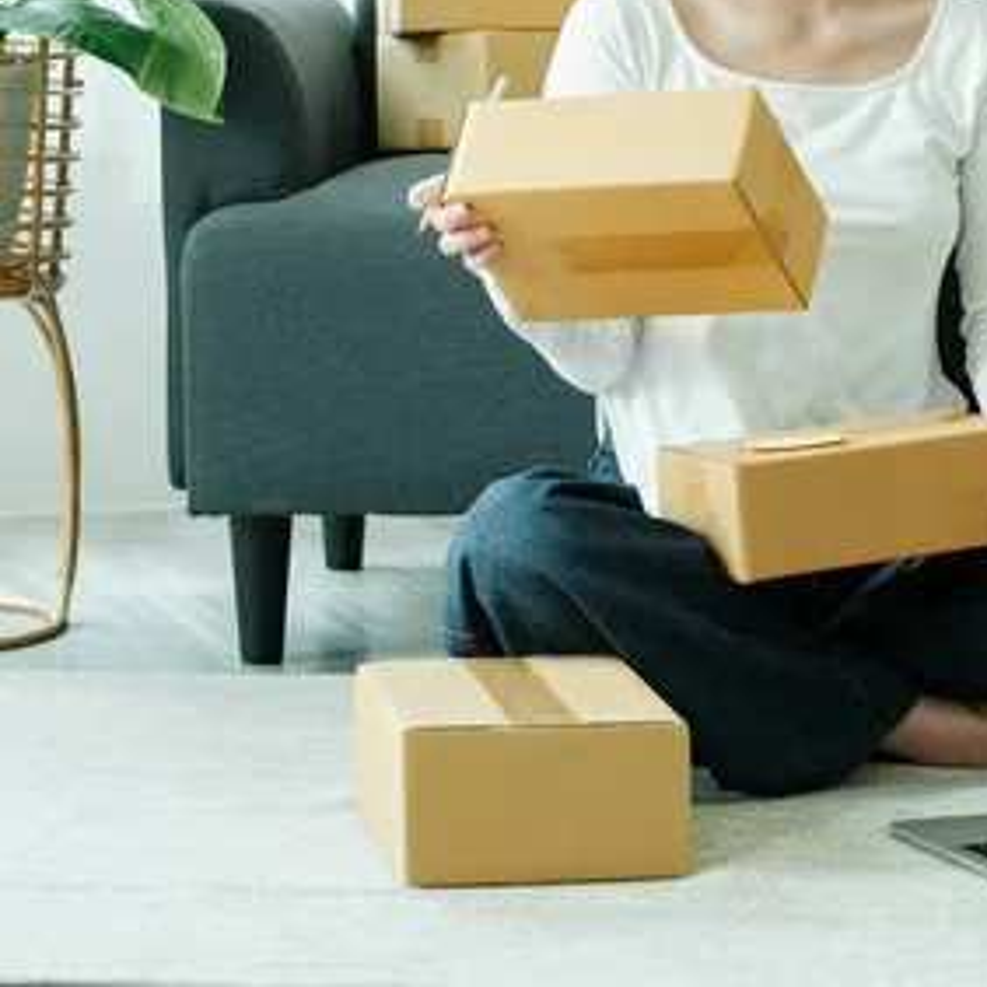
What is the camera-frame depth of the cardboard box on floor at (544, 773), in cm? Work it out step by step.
Edges: (353, 771), (692, 771)
True size parallel to the image plane ≈ 22.9 cm
Size in the image = 692 − 353 = 339 px
Focal length ≈ 5310 px
Depth = focal length × true size / size in the image = 5310 × 22.9 / 339 = 358.7 cm
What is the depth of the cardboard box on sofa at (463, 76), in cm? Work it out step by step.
Edges: (375, 93), (542, 90)
True size parallel to the image plane ≈ 17.0 cm
Size in the image = √((542 − 375)² + (93 − 90)²) = 167 px
Depth = focal length × true size / size in the image = 5310 × 17.0 / 167 = 540.5 cm
